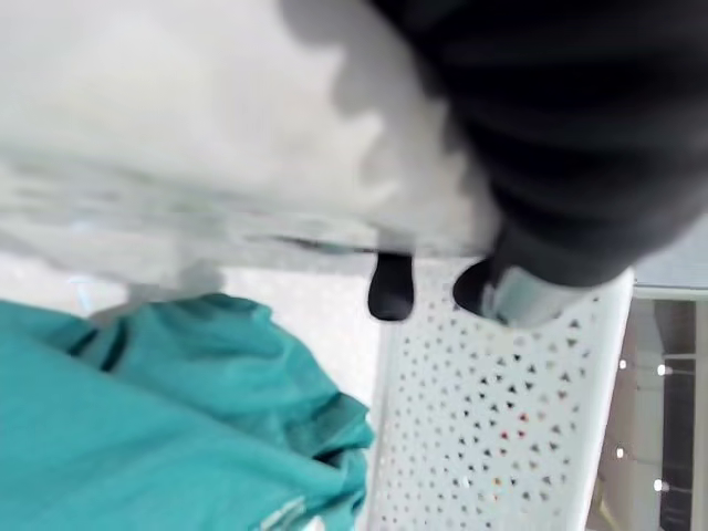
How far from the camera would you say the spot at (418, 305) is? (in centimetres) Leave out the unit.
25.2
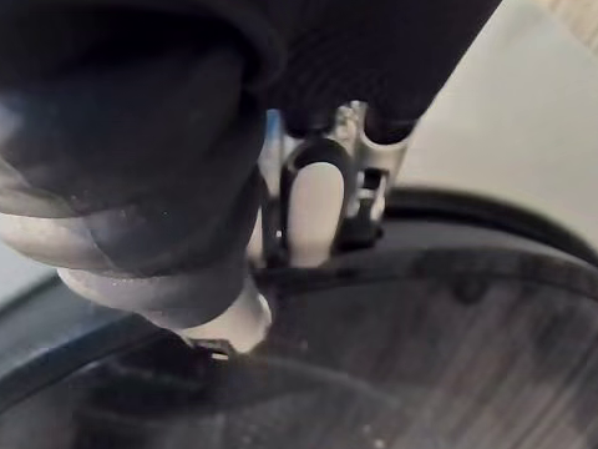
How far from the camera would you say the spot at (125, 185) is? (in centimetres) Leave out the unit.
5.1
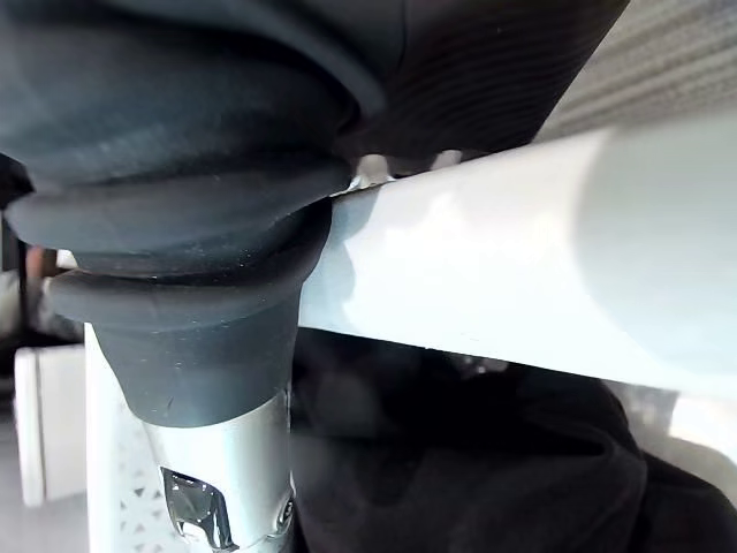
How far from the camera would you say the spot at (480, 289) is? (in centimetres) Leave out the unit.
6.4
